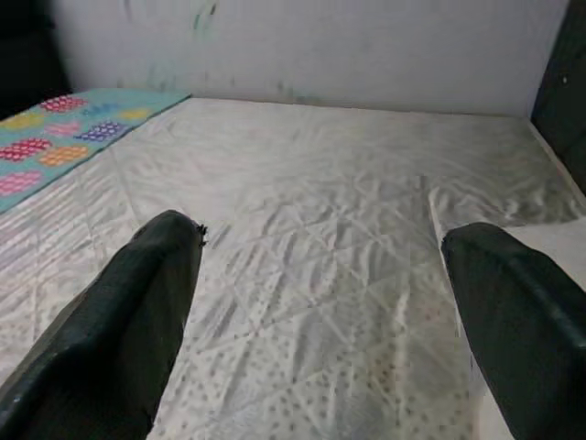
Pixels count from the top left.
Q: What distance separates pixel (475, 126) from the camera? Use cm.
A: The camera is 111.5 centimetres from pixel (475, 126).
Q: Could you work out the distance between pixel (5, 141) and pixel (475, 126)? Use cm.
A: I get 143.6 centimetres.
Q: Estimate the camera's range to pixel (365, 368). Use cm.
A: Somewhere near 48.3 centimetres.
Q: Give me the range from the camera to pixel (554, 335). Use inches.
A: Around 2.5 inches.
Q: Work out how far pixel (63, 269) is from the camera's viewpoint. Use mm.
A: Maybe 650 millimetres.
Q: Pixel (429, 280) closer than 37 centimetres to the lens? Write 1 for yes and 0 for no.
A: 0
